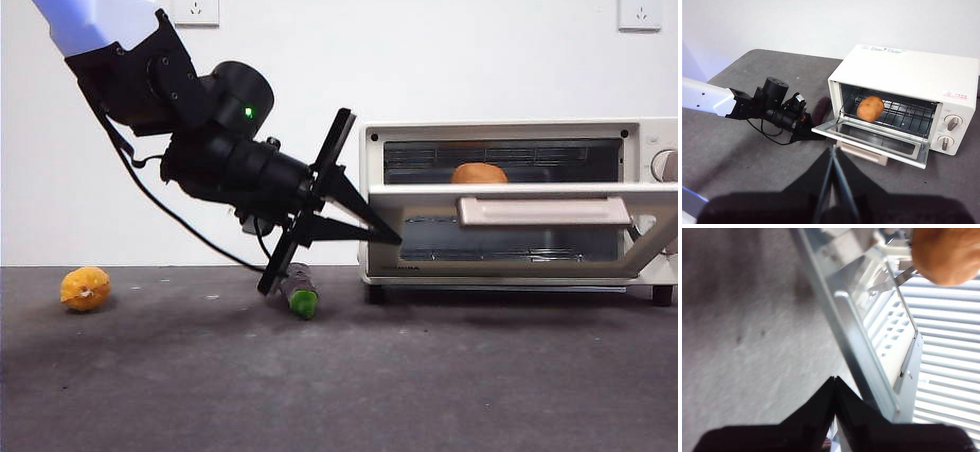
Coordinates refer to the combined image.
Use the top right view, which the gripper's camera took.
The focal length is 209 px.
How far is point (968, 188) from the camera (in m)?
0.530
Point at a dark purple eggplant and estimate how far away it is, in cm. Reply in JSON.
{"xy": [820, 108], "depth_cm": 74.5}
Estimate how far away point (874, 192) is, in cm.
8.0
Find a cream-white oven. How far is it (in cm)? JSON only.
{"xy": [906, 65], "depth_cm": 58.6}
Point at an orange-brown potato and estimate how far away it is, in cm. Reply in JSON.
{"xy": [870, 108], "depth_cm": 56.9}
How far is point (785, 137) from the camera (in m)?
0.707
